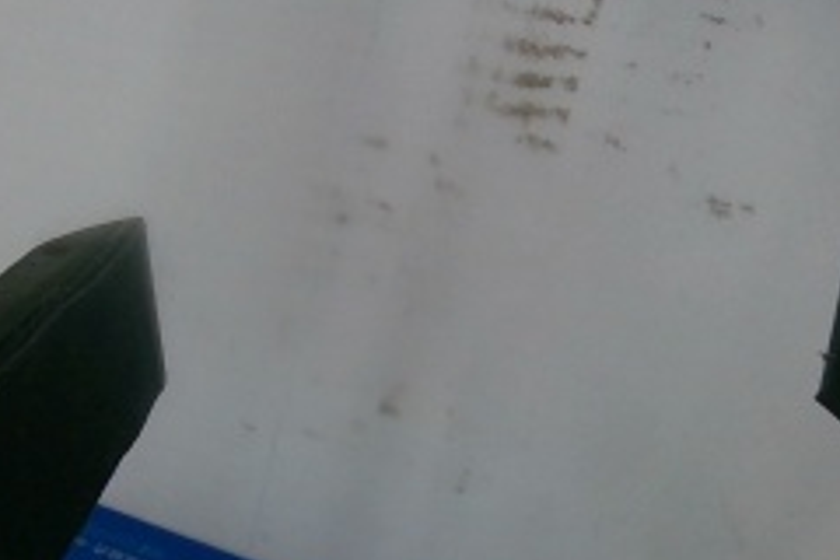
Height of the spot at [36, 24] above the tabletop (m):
0.000
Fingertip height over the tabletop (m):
0.170
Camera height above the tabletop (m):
0.281
